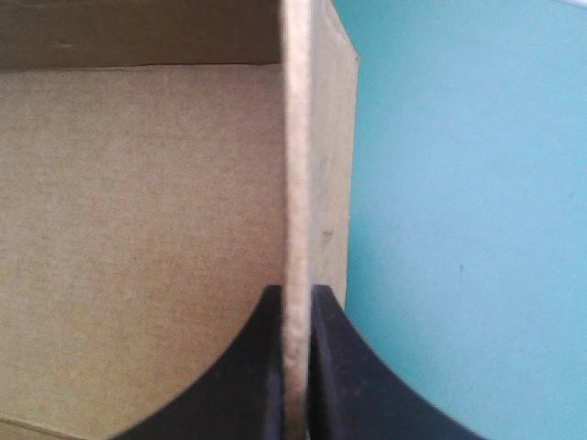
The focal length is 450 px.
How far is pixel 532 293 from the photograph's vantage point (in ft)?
0.976

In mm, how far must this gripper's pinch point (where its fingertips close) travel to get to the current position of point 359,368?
44

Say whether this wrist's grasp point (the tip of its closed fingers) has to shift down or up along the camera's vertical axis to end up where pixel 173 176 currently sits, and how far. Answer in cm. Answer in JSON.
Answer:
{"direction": "up", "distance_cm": 4.3}

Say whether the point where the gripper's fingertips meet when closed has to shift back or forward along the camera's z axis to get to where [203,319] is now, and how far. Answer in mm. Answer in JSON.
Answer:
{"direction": "forward", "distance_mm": 93}

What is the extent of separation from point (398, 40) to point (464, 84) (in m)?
0.062

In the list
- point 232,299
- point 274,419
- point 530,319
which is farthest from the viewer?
point 530,319

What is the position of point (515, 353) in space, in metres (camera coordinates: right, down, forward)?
(0.142, 0.099, 0.292)

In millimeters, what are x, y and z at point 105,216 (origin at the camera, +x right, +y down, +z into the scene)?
(-93, 9, 227)

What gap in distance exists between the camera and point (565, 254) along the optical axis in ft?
0.981

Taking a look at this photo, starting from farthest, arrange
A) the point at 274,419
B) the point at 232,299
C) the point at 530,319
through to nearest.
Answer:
the point at 530,319 > the point at 232,299 > the point at 274,419

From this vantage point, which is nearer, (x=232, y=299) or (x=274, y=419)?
(x=274, y=419)

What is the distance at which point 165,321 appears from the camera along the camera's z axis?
221 mm

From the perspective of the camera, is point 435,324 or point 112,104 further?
point 435,324

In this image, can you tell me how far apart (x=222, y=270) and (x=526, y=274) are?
20.7 cm

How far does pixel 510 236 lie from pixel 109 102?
26.1cm

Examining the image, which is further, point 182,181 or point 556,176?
point 556,176

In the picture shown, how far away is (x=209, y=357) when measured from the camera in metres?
0.216

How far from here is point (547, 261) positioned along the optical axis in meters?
0.300

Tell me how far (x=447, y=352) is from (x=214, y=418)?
0.889ft

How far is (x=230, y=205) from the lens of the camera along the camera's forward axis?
20.7cm

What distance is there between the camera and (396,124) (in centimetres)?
34.1

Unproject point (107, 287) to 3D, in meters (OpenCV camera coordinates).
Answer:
(-0.093, 0.045, 0.229)

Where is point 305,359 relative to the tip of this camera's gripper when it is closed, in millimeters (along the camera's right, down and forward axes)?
(2, 3, -24)

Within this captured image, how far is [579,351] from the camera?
0.285m

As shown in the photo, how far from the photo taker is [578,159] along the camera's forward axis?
310 mm

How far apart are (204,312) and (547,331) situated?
0.219 m

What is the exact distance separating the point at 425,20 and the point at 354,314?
0.760ft
